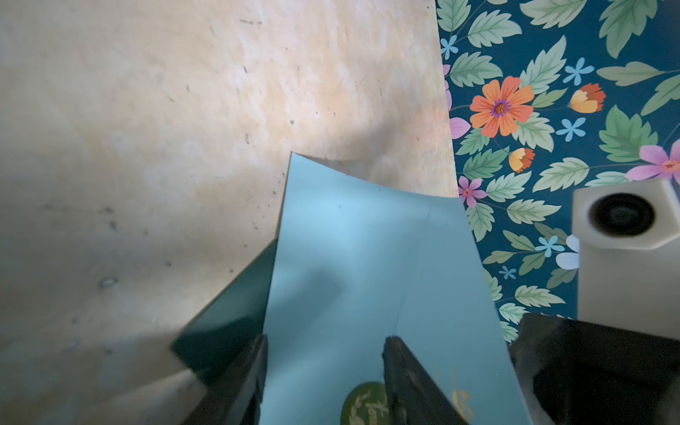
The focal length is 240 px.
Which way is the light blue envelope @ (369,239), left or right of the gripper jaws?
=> Right
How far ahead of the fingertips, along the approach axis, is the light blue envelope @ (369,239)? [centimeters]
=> 6.4cm
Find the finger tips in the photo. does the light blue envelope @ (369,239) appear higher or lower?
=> Higher
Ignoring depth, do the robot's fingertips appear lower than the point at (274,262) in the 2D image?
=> Yes
